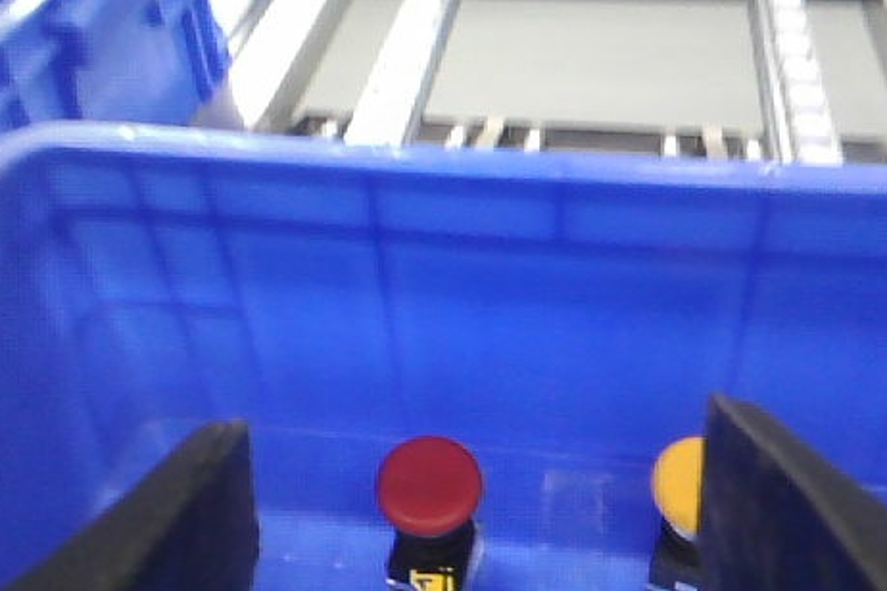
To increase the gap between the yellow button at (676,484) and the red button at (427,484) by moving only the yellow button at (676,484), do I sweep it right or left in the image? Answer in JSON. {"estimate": "right"}
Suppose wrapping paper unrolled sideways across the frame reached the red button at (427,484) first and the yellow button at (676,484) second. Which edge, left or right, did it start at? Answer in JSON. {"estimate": "left"}
